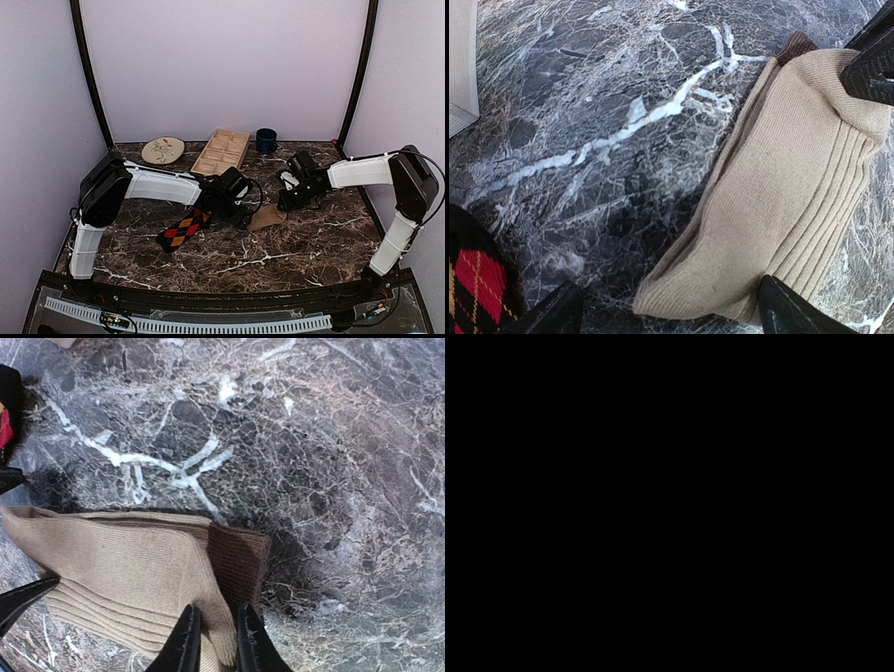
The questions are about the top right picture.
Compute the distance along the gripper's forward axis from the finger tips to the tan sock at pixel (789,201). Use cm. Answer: 2.4
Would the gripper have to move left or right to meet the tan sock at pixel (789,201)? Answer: right
